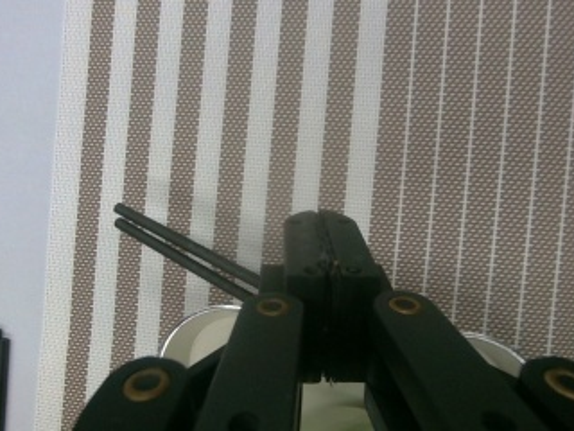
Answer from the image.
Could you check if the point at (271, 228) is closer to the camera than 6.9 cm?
no

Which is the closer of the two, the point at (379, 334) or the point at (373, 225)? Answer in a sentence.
Checking the point at (379, 334) against the point at (373, 225), the one with less depth is the point at (379, 334).

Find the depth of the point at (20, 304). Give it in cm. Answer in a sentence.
The point at (20, 304) sits 18.7 cm from the camera.

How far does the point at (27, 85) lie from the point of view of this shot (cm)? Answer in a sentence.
Measured from the camera, the point at (27, 85) is 18.5 cm away.

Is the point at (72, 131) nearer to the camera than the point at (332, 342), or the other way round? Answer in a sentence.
The point at (332, 342) and the point at (72, 131) differ in depth, and the closer of them is the point at (332, 342).

